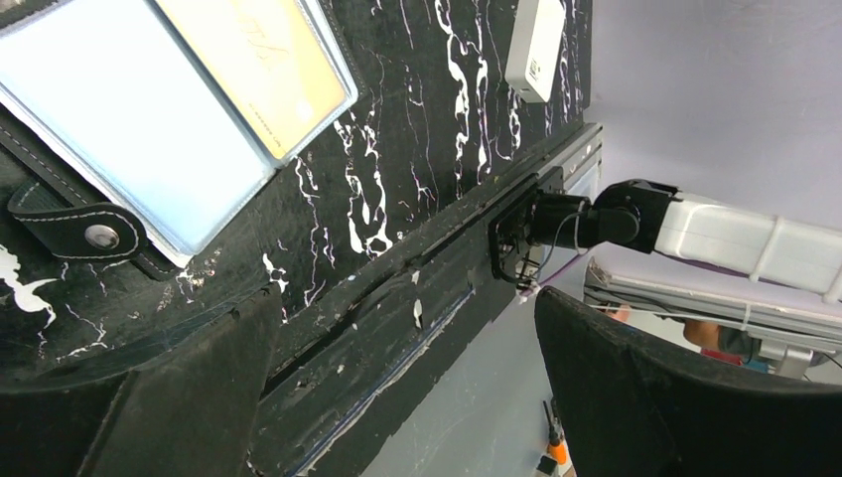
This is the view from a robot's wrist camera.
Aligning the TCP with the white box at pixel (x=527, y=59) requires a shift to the right.
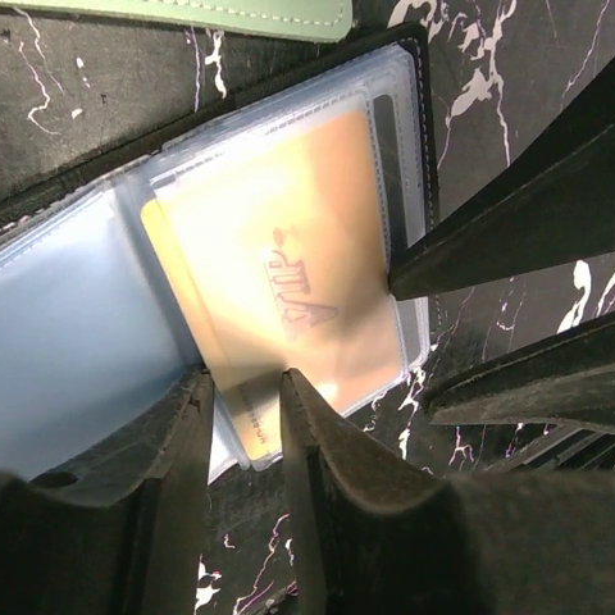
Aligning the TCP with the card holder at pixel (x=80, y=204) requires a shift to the left.
